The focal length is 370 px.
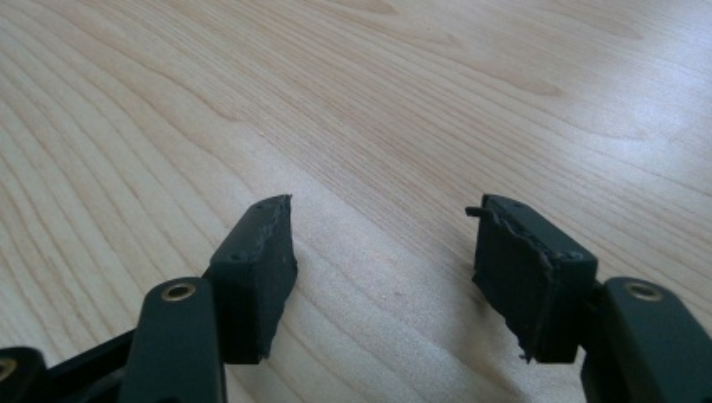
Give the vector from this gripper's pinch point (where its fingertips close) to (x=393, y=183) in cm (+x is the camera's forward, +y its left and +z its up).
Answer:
(1.1, -0.4, 1.2)

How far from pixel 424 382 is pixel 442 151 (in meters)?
0.07

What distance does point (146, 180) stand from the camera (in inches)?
4.91

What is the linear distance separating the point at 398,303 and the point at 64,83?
16.1 centimetres

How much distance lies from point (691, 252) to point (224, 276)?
133 mm

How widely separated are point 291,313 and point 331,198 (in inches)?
1.51

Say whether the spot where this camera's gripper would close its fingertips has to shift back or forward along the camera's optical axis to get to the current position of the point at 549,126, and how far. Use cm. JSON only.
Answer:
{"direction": "forward", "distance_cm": 2.4}

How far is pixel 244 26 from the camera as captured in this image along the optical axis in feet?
0.56

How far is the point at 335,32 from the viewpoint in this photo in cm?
16.6

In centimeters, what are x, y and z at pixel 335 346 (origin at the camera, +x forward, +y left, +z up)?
(9.7, 0.5, -3.9)

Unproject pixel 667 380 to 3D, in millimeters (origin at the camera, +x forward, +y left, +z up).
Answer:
(47, -40, -23)

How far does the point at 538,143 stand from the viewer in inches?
5.21

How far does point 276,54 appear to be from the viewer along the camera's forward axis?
15.9cm

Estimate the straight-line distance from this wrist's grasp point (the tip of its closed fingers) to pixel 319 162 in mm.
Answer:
34

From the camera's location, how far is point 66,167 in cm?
12.8

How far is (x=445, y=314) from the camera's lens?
0.332 feet

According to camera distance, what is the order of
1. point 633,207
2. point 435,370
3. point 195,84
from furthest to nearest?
point 195,84 > point 633,207 > point 435,370

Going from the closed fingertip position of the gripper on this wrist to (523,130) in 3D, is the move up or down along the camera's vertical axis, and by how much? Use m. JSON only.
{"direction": "up", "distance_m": 0.033}

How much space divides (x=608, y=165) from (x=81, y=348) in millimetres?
173

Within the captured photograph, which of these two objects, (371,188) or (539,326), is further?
(371,188)

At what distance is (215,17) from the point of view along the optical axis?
0.17m

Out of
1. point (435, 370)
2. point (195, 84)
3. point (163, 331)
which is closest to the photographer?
point (163, 331)

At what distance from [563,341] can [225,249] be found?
6.6 cm

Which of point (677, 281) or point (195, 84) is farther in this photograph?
point (195, 84)

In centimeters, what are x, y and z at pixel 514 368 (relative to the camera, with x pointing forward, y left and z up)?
(9.4, -4.1, -4.3)

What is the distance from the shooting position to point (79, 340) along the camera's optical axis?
0.321 ft

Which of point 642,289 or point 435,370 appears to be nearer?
point 642,289
